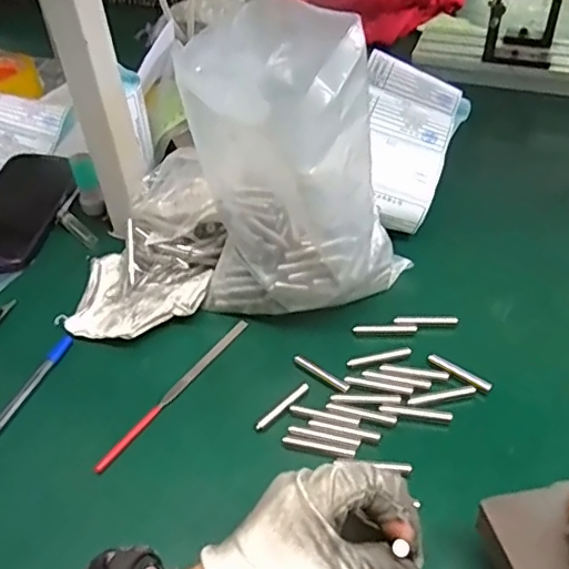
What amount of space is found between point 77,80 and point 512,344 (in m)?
0.392

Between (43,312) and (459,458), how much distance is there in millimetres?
344

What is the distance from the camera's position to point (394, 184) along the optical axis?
0.535 meters

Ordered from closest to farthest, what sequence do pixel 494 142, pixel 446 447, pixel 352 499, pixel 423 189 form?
pixel 352 499
pixel 446 447
pixel 423 189
pixel 494 142

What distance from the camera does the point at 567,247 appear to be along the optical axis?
22.97 inches

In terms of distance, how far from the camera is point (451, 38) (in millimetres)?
839

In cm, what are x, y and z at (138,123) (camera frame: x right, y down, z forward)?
(-14.6, -16.1, 62.1)

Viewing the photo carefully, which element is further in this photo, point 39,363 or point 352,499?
point 39,363

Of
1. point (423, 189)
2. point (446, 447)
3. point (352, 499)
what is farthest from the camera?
point (423, 189)

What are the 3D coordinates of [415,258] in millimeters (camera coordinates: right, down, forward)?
(119, -23, 563)

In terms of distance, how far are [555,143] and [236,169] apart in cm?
56.1

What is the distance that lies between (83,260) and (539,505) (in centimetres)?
41.9

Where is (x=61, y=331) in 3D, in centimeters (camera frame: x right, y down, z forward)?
(-17.7, 3.7, 49.6)

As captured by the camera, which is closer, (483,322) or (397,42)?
(483,322)

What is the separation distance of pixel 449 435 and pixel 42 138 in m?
0.557

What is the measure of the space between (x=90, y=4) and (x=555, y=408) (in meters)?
0.437

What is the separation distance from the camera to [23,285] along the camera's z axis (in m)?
0.552

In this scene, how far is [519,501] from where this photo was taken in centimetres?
32.2

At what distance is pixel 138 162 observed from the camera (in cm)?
54.1

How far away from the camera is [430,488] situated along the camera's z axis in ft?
1.286

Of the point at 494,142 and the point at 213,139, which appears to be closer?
the point at 213,139

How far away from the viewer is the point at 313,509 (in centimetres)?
30.6

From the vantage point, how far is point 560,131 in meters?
0.854
